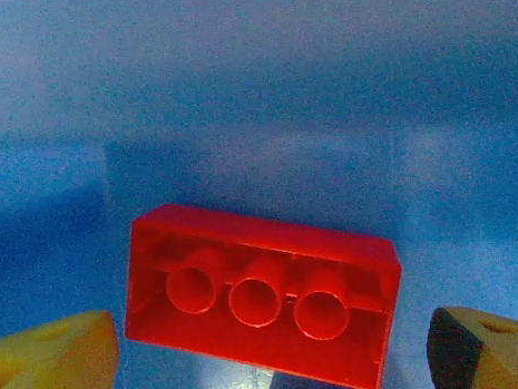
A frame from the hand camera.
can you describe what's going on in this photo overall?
a red plastic toy brick is lying with its hollow underside facing the camera, showing three round tubes inside. it's on a smooth blue surface, and the tips of what look like gripper fingers poke in at the lower left and lower right edges.
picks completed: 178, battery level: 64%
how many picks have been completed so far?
178 picks have been completed so far.
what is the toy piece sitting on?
it's sitting on a smooth blue surface.
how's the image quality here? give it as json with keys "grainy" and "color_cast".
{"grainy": true, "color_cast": "blue"}
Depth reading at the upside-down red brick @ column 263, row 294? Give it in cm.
11.0
